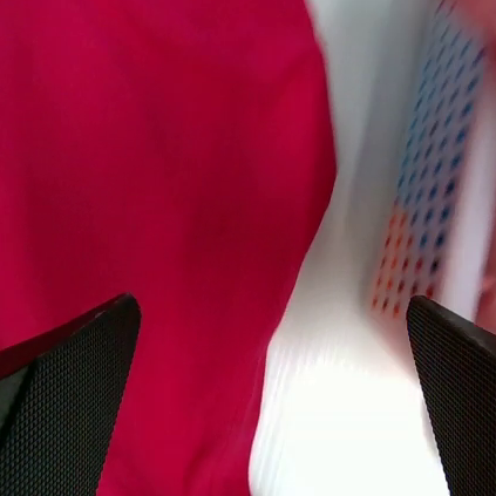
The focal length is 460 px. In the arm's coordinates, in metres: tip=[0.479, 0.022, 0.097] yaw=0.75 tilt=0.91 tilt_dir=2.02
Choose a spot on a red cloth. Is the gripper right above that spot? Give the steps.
Red cloth: at (116, 131)
Where the gripper would land: (213, 284)
Error right in the image ≈ -0.045 m
Error up in the image ≈ 0.069 m
Image right, in the arm's axes = (cos(yaw), sin(yaw)) = (cos(0.75), sin(0.75)) = (0.732, 0.682)
Image up, in the arm's axes = (-sin(yaw), cos(yaw)) = (-0.682, 0.732)
Move = error right × image right + error up × image up = -0.045 × (0.732, 0.682) + 0.069 × (-0.682, 0.732) = (-0.080, 0.020) m
New position = tip + move = (0.479, 0.022) + (-0.080, 0.020) = (0.399, 0.042) m
Distance to move = √((-0.080)² + 0.020²) = 0.082 m
Lined up (within 0.02 m)? 0.082 ≥ 0.02, so no
